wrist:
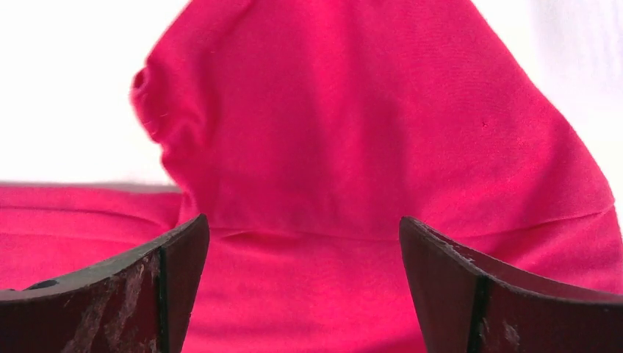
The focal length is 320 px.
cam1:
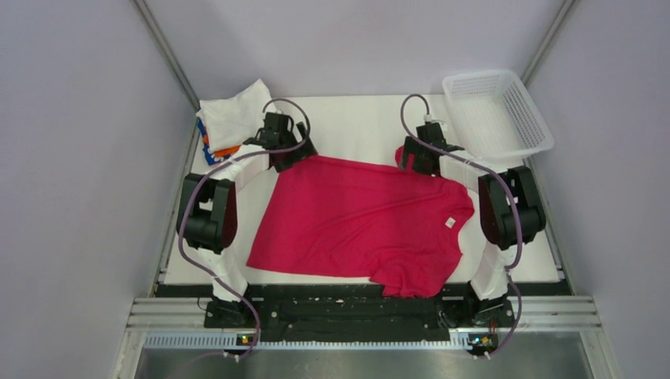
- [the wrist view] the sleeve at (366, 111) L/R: right
